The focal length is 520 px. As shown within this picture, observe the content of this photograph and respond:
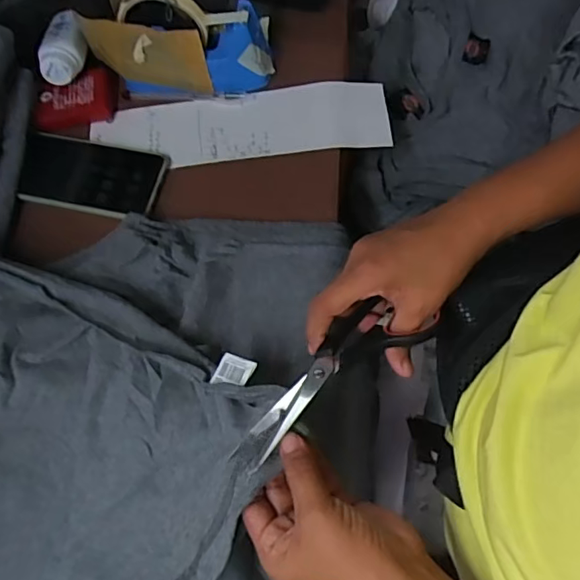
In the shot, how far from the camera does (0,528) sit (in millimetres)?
407

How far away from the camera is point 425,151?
1.936 feet

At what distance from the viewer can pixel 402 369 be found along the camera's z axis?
36.7 cm

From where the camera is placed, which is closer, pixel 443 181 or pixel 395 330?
pixel 395 330

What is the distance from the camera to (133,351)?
0.418 m

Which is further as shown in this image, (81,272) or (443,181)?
(443,181)

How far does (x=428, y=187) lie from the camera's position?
58.5cm

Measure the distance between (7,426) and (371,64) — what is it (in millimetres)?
561

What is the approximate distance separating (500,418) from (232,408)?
0.607ft

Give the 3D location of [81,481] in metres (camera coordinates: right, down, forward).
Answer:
(-0.161, 0.148, 0.404)

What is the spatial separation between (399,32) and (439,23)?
0.050 m

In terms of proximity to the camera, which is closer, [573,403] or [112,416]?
[573,403]

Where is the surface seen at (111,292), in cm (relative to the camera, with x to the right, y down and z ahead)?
(-15.3, 0.3, 44.8)

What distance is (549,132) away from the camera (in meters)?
0.560

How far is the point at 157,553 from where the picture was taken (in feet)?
1.210

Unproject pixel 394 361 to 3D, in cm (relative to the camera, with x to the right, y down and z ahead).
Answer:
(7.4, 5.1, 37.1)

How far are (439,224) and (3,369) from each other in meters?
0.372

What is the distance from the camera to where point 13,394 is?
43.5 cm

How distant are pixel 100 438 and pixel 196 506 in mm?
101

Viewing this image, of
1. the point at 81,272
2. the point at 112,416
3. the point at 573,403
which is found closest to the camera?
the point at 573,403

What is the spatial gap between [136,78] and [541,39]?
462 mm

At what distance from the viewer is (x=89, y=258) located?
475 millimetres

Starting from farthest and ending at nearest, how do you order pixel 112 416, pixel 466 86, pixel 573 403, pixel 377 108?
pixel 466 86 → pixel 377 108 → pixel 112 416 → pixel 573 403
